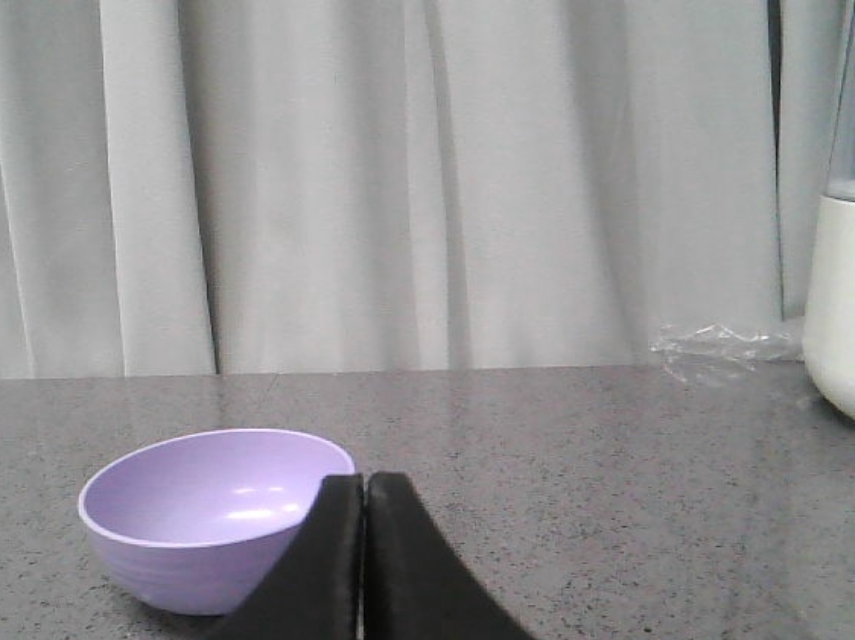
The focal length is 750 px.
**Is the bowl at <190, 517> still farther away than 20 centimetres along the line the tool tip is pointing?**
yes

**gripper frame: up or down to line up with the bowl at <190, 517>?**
down

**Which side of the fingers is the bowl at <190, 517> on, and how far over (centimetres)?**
9.4 centimetres left

